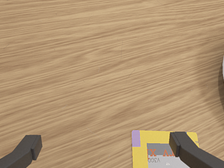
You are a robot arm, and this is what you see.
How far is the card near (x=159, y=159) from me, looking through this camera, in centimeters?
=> 22.1cm
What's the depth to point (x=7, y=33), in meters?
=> 0.220m
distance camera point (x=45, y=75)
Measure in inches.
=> 8.5in
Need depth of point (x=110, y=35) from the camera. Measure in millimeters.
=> 258mm
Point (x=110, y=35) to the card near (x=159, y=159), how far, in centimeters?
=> 16.5cm
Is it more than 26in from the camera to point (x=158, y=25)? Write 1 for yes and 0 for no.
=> 0
